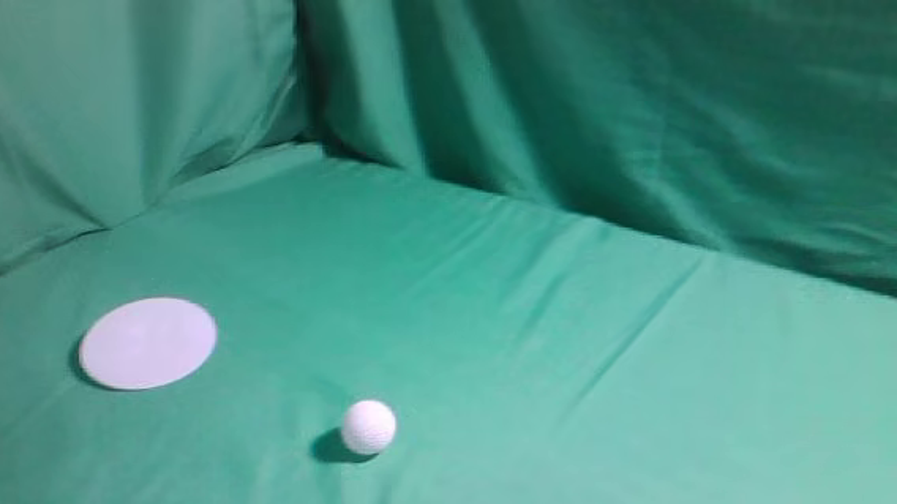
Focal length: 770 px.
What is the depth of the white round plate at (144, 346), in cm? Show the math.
Real span ≈ 12.3 cm
Opposite edges: (79, 357), (215, 330)
Span in the image = √((215 − 79)² + (357 − 330)²) = 139 px
Distance from the camera = focal length × real span ÷ span in the image = 770 × 12.3 ÷ 139 = 68.1 cm
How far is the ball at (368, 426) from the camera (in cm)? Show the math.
Real span ≈ 3.9 cm
Opposite edges: (368, 400), (368, 454)
Span in the image = 454 − 400 = 54 px
Distance from the camera = focal length × real span ÷ span in the image = 770 × 3.9 ÷ 54 = 55.6 cm
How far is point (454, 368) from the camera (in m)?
0.66
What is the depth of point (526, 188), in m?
0.91
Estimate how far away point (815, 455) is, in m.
0.55
